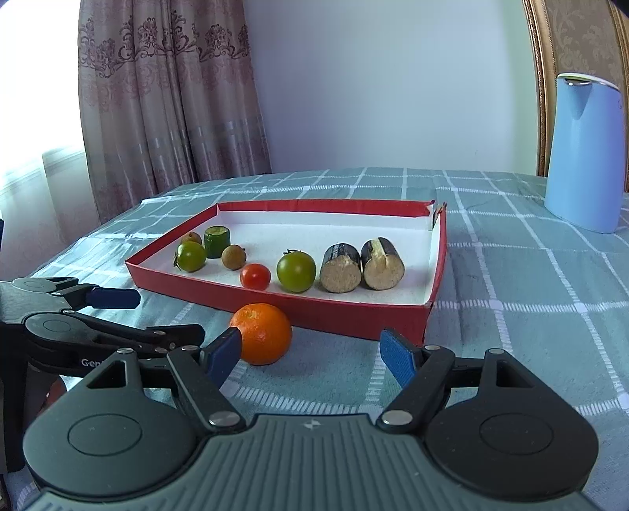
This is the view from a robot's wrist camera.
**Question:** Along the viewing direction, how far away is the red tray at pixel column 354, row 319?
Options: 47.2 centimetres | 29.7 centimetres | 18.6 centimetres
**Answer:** 18.6 centimetres

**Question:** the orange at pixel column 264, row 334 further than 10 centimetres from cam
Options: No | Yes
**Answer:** Yes

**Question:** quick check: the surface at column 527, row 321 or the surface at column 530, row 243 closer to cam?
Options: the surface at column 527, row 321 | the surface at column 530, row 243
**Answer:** the surface at column 527, row 321

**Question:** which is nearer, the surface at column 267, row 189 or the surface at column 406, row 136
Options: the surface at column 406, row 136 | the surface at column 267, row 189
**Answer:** the surface at column 267, row 189

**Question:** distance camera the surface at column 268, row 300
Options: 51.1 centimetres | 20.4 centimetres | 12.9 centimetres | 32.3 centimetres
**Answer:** 20.4 centimetres

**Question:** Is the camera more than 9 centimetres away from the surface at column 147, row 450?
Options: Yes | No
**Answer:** No

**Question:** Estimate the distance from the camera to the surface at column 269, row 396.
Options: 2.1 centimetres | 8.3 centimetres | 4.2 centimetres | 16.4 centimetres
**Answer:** 16.4 centimetres

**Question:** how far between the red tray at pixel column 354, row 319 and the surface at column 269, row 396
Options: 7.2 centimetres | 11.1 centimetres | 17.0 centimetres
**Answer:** 7.2 centimetres

